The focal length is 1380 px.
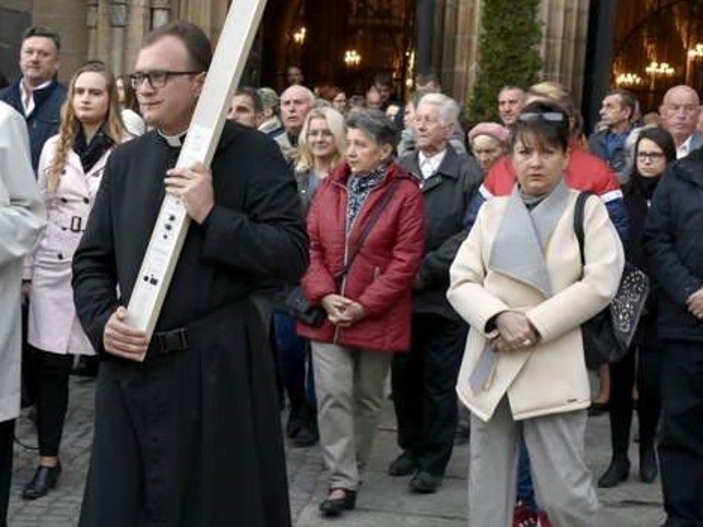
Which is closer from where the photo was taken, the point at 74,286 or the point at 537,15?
the point at 74,286

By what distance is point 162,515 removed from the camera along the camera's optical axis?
3869 millimetres

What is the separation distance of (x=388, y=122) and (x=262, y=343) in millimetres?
2860

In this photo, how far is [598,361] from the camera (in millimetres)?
5131

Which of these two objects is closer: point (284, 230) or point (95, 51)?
point (284, 230)

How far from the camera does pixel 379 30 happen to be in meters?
25.5

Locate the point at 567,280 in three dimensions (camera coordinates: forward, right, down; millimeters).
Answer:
(4998, 772, 60)

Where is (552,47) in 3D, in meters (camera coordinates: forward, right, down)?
(17.06, 2.45, -2.65)

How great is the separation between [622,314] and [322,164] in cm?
277

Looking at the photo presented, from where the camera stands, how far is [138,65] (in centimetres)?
396

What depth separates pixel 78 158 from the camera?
6.92m

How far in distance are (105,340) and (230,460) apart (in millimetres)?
498

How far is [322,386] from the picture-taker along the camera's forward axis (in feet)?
21.8

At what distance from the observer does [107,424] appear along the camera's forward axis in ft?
13.0

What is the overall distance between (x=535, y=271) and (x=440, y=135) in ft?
7.97

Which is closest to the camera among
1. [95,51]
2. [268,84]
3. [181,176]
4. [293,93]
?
[181,176]

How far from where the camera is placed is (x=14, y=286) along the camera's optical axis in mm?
4883

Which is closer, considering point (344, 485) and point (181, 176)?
point (181, 176)

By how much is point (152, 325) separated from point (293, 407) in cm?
424

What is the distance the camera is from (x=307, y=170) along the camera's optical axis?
7.93m

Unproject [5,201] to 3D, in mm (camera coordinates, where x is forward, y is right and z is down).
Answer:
(4781, -1214, -217)

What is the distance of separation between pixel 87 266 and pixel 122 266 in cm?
15

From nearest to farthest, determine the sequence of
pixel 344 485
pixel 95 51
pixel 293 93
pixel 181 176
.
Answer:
pixel 181 176, pixel 344 485, pixel 293 93, pixel 95 51
